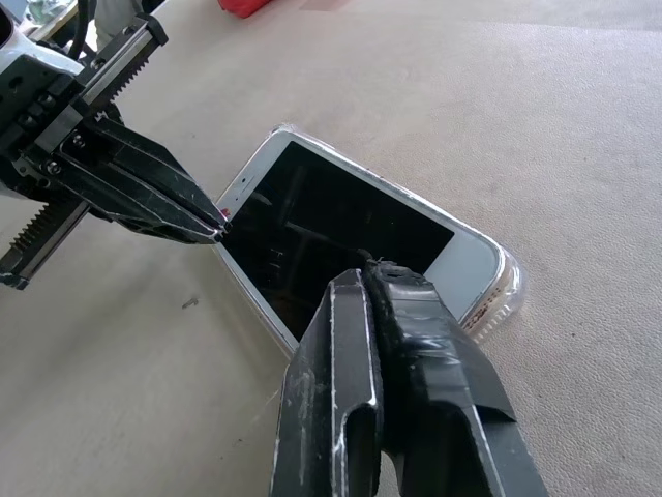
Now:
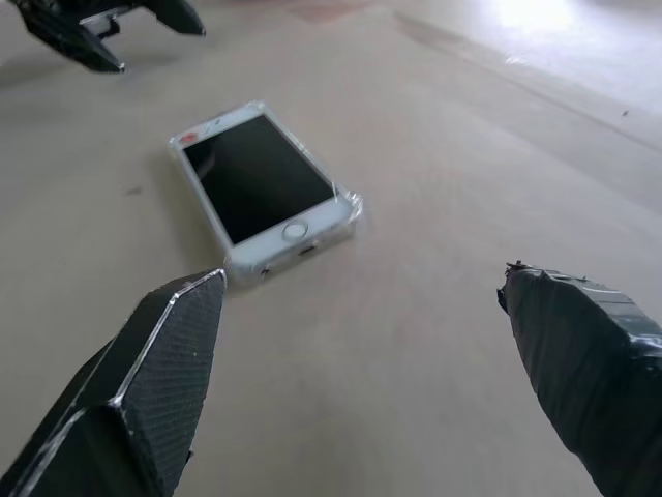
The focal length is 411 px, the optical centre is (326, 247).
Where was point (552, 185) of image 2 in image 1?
out of view
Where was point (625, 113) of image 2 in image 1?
out of view
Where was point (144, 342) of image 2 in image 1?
on the gripper
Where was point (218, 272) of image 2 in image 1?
on the gripper
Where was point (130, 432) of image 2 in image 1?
on the gripper
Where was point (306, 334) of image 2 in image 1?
out of view
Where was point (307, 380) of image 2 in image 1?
out of view
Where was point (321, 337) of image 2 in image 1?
out of view
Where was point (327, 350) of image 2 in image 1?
out of view
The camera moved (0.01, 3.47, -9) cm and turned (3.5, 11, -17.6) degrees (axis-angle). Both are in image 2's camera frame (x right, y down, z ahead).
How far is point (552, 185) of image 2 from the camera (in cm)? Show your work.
Match in image 1: out of view, so can't triangulate
Depth ~ 17.4 cm
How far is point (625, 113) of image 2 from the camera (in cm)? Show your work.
Match in image 1: out of view, so can't triangulate
Depth ~ 19.2 cm
